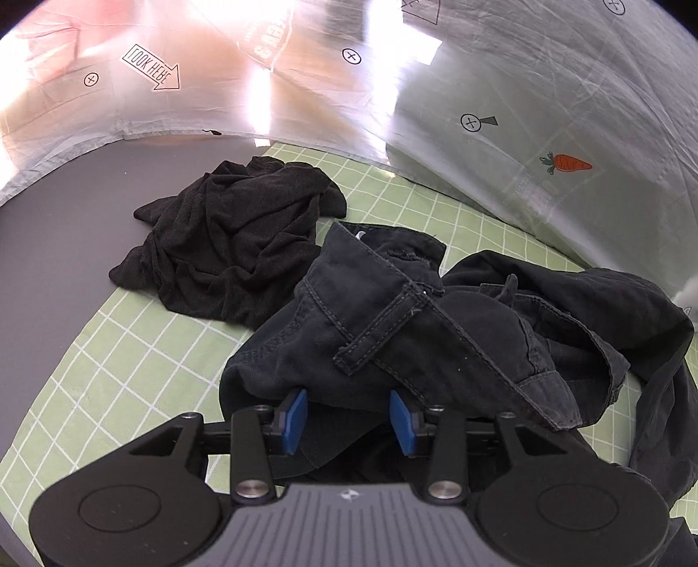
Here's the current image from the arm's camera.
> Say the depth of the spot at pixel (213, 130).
19.7 inches
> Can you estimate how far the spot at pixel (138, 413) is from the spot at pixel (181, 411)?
1.7 inches
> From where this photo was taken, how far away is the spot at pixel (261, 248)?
12.4 inches
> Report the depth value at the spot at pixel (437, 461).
2.7 inches
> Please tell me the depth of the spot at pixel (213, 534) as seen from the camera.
1.7 inches
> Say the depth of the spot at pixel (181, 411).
9.4 inches
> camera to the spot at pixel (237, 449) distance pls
2.9 inches
